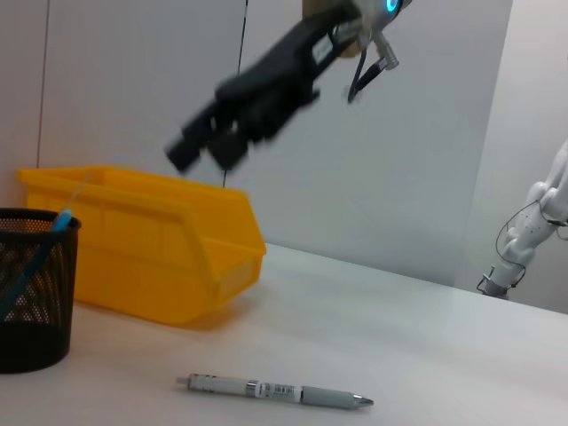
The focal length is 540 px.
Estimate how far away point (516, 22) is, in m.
2.320
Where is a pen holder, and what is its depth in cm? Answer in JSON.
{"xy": [38, 257], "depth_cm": 38.2}
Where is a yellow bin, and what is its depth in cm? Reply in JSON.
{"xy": [170, 248], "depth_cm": 48.9}
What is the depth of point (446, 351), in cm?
55.6
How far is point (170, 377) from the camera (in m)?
0.417
